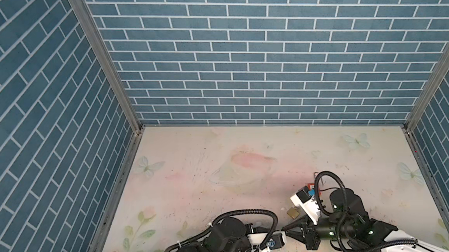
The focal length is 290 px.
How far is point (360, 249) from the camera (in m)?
0.629
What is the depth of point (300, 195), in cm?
71.5
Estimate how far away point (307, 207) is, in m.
0.718
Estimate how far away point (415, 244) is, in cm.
55.3
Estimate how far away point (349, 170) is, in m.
1.098
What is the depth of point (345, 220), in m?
0.650
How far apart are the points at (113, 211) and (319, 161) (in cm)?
76.7
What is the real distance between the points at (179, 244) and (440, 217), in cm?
85.8
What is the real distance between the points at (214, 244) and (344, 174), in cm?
64.0
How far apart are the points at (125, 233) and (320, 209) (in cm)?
64.0
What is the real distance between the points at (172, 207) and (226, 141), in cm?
35.1
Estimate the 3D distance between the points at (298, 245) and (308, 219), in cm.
20.6
